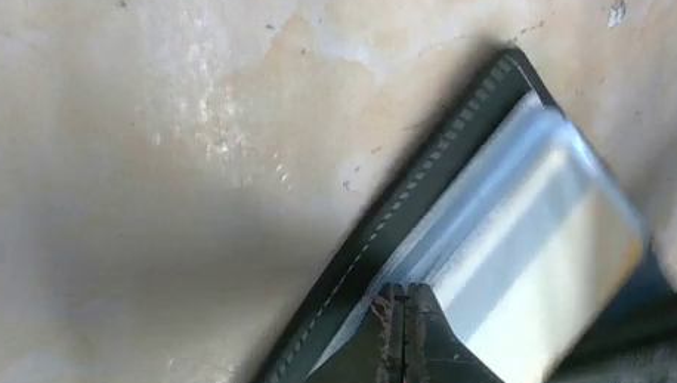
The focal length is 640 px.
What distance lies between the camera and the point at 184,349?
0.130 metres

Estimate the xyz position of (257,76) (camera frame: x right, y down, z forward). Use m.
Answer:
(-0.014, -0.021, 0.120)

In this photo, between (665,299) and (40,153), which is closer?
(40,153)

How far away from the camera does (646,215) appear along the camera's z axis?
22.2 centimetres

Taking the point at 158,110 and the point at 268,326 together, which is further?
the point at 268,326

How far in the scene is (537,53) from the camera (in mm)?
161

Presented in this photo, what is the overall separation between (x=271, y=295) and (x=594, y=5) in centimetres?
11.4

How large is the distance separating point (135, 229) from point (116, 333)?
0.80 inches

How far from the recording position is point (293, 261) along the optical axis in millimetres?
139

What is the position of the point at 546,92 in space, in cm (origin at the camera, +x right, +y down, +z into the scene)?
(5.3, -2.5, 15.9)

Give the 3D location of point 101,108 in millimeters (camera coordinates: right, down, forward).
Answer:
(-38, -13, 107)

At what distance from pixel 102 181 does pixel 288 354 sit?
5.8 cm

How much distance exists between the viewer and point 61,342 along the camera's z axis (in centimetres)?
11.6

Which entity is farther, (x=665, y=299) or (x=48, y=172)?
(x=665, y=299)

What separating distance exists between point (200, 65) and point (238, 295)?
0.047 meters

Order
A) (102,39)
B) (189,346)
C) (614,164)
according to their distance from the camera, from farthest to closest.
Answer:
(614,164) > (189,346) > (102,39)

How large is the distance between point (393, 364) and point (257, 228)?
0.046 m

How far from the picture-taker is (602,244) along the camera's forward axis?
176mm

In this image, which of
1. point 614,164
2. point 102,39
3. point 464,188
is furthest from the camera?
point 614,164

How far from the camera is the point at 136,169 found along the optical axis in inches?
4.46

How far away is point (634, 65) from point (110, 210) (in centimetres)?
15.5

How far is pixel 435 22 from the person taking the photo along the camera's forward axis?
139 millimetres

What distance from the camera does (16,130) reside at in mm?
101
